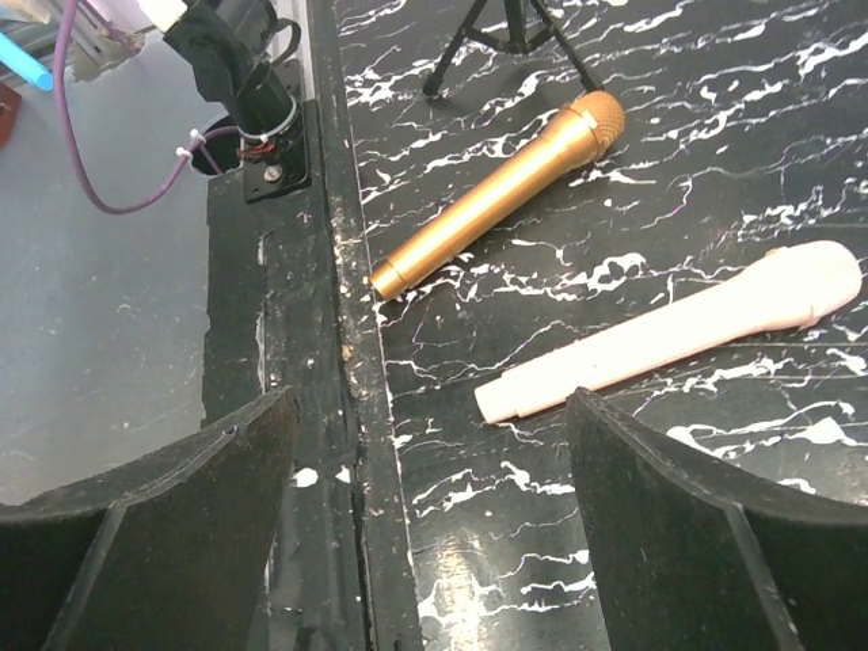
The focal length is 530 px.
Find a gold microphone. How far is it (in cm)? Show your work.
Location: (586, 125)
Endpoints: (387, 299), (616, 101)
Apparent size = √((616 - 387)² + (299 - 101)²) = 303 px
Physical size ≈ 22.9 cm
Distance = focal length · physical size / apparent size = 530 · 22.9 / 303 = 40.1 cm
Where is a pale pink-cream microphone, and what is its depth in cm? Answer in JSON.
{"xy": [800, 284], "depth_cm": 30.1}
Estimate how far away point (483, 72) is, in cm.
51.5
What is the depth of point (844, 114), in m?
0.391
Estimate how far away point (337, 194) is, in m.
0.499
